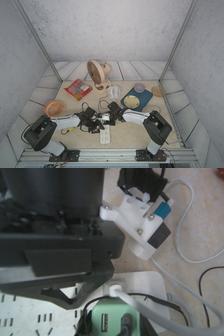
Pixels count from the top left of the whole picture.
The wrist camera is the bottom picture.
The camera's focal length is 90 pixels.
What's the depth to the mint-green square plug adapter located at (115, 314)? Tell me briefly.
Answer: Approximately 0.074 meters.
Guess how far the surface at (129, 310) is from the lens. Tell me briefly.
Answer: Roughly 0.075 meters.
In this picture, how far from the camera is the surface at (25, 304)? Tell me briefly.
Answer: It's about 0.118 meters away.
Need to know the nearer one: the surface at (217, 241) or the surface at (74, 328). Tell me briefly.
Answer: The surface at (74, 328) is the nearer one.
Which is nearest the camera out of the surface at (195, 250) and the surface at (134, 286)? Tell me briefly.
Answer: The surface at (134, 286) is closer to the camera.
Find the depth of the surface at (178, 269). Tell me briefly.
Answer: 0.158 meters, roughly.
